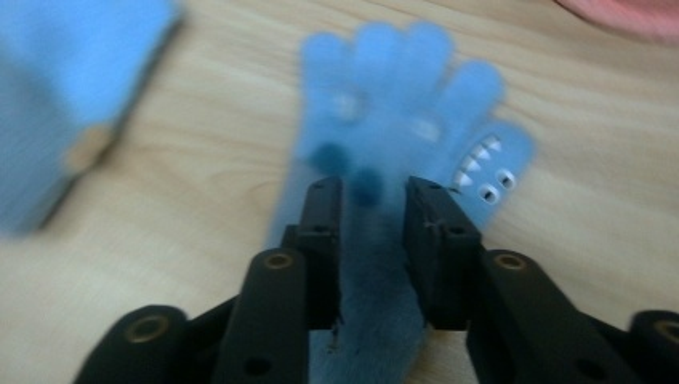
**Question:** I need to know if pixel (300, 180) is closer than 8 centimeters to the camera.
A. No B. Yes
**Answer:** A. No

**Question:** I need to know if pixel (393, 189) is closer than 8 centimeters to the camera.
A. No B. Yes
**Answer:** A. No

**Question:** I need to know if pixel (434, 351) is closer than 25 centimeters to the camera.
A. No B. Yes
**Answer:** B. Yes

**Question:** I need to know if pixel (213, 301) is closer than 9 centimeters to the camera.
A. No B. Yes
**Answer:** A. No

